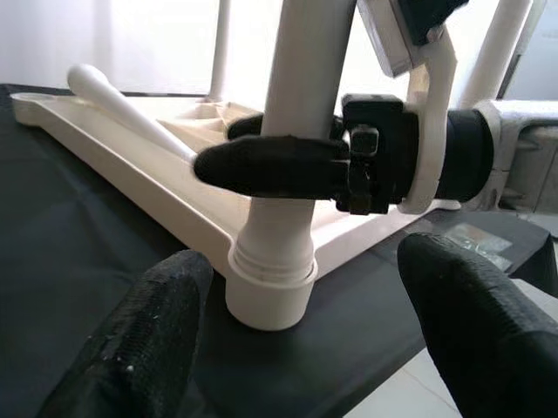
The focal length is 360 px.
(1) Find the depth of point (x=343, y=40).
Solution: 16.0 cm.
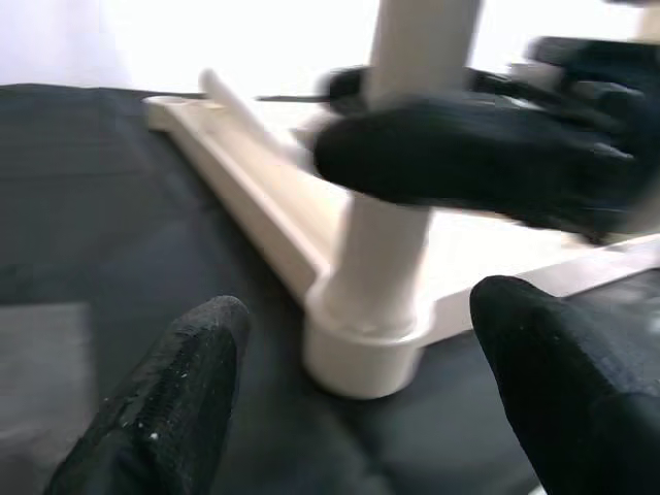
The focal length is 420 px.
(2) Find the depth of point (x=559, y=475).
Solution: 6.6 cm.
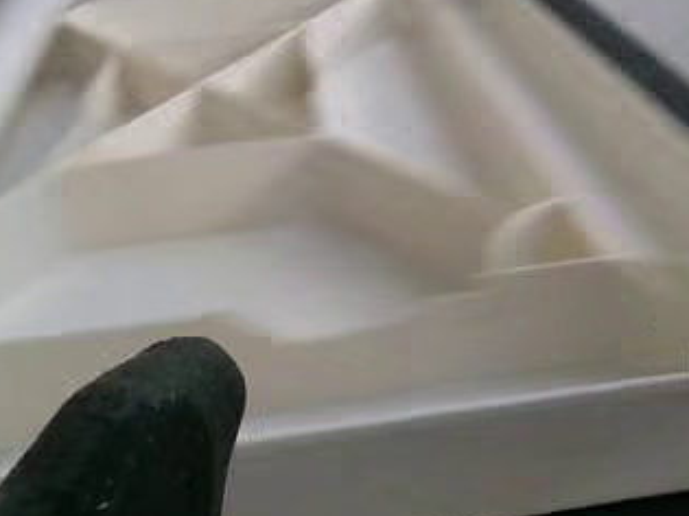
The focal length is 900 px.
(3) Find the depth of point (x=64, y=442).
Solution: 7.5 cm.
